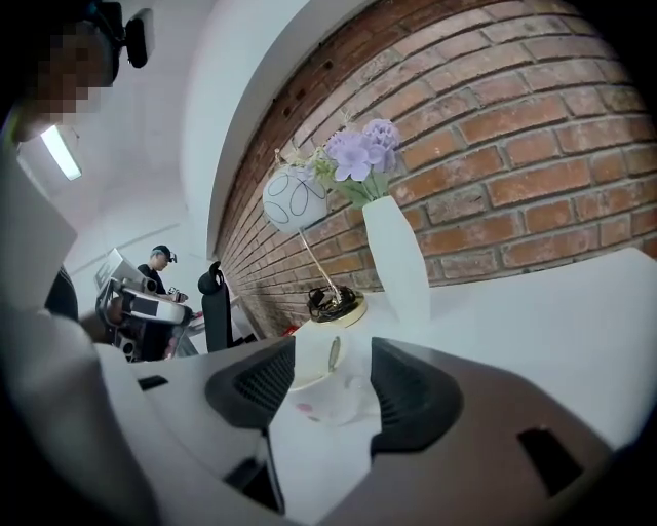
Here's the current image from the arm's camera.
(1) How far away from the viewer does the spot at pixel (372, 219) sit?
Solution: The camera is 8.6 inches from the spot at pixel (372, 219).
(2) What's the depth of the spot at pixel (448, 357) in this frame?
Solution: About 2.4 inches from the camera.
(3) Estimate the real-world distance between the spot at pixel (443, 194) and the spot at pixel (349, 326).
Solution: roughly 13.0 inches
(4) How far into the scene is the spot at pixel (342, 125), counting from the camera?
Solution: 12.1 inches.
